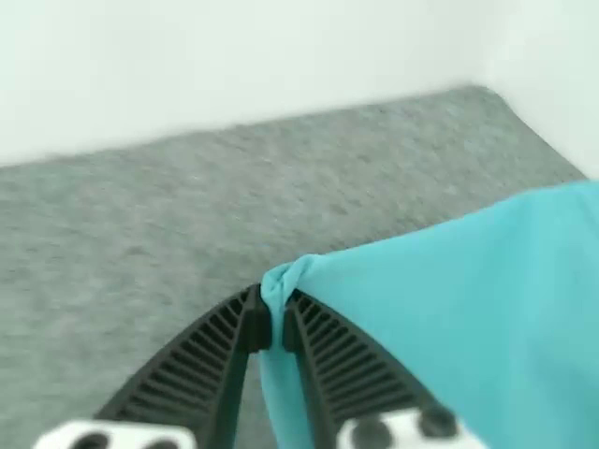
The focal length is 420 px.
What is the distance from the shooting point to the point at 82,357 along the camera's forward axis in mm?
175

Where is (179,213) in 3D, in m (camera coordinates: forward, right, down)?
(0.212, -0.056, -0.004)

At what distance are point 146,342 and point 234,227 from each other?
0.224 feet

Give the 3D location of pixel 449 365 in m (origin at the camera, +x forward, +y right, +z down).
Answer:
(0.171, 0.063, 0.057)

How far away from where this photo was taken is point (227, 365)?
0.319ft

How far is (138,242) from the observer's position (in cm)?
20.0

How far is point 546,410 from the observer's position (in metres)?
0.17

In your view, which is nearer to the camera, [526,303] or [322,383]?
[322,383]

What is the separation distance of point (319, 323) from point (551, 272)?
14.3cm

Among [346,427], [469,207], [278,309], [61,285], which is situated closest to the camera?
[346,427]

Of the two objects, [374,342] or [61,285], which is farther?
[61,285]

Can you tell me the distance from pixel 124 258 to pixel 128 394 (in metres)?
0.12

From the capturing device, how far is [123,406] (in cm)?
8.1

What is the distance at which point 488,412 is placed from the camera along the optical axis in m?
0.17

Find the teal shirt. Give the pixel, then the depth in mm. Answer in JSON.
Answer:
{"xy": [449, 327], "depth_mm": 178}

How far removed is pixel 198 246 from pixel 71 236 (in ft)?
0.18

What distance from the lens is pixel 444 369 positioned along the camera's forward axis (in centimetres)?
16.9

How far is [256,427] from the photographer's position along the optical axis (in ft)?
0.59
